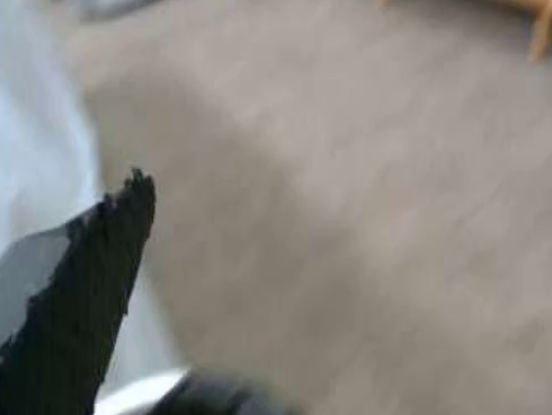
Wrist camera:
From the viewpoint of this photo, the surface at [409, 29] is 1.86 m away.
From the viewpoint of this photo, the surface at [545, 183] is 1.11 m away.
From the viewpoint of this photo, the surface at [443, 3] is 1.97 m away.
From the viewpoint of this photo, the surface at [119, 53] is 2.38 m away.
From the viewpoint of this photo, the surface at [183, 221] is 1.34 m away.
From the viewpoint of this photo, the surface at [490, 360] is 0.84 m away.
The camera sees the surface at [24, 153] at a depth of 0.62 m.
